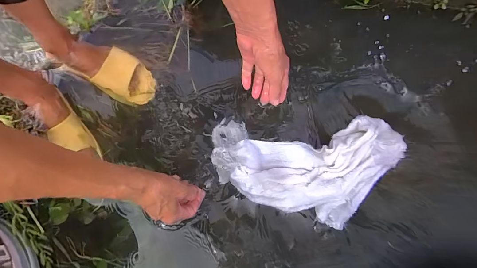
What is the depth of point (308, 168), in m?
0.418
